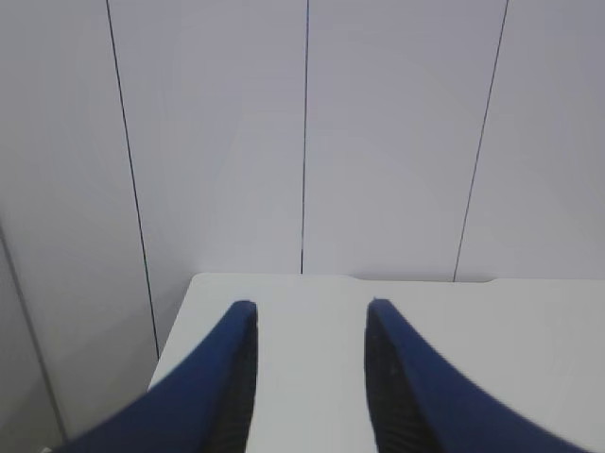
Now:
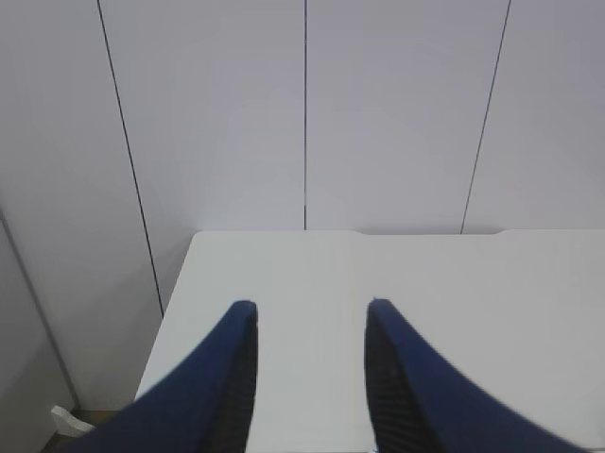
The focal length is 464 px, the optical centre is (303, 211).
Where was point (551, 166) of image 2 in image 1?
[538, 217]
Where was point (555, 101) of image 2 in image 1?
[539, 156]
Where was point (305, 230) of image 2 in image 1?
[301, 274]
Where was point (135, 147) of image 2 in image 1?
[141, 191]
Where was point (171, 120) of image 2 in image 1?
[177, 166]
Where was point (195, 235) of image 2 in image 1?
[194, 276]
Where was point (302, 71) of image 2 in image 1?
[302, 123]
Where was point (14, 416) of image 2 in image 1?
out of view
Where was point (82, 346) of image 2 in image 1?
[76, 387]
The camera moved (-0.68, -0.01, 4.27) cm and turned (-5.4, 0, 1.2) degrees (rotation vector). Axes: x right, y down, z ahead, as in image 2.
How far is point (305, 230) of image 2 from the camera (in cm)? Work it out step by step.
In image 1: (301, 274)
Lens distortion: small
With the camera's turn undone = (301, 274) rotated by (5.4, 0, -1.2) degrees = (302, 230)
Disparity in x = 302 - 305 = -3 px, too small to triangulate
Depth by eye ~ 120.7 cm
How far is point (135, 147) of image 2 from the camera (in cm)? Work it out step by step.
In image 1: (141, 191)
Lens distortion: small
With the camera's turn undone = (141, 191) rotated by (5.4, 0, -1.2) degrees = (139, 150)
Disparity in x = 139 - 135 = 4 px, too small to triangulate
Depth by eye ~ 107.4 cm
